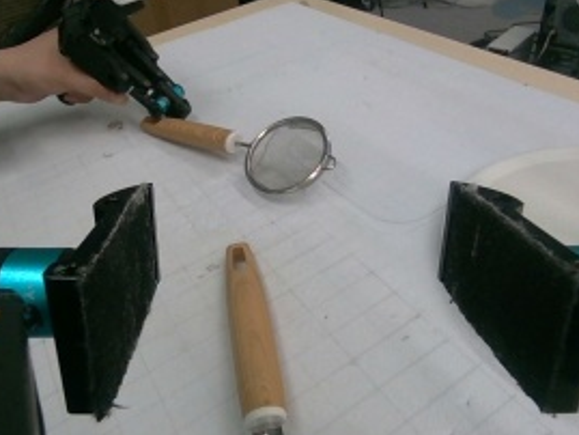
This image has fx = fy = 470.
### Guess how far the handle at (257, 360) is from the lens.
23.1 centimetres

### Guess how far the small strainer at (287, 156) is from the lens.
38.4 centimetres

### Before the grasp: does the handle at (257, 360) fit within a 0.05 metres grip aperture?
yes

